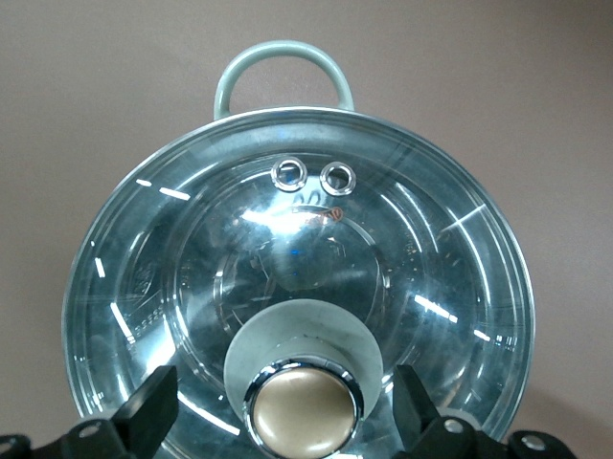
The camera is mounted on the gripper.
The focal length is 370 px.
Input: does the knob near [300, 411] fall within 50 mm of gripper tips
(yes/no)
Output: Yes
